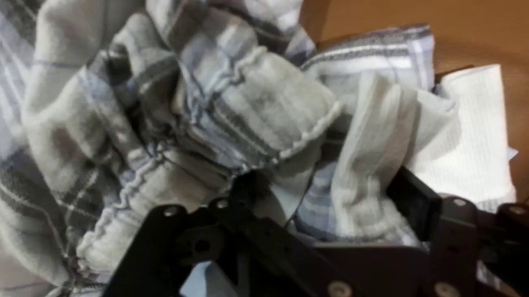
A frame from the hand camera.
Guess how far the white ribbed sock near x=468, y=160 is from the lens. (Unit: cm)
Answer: 14.3
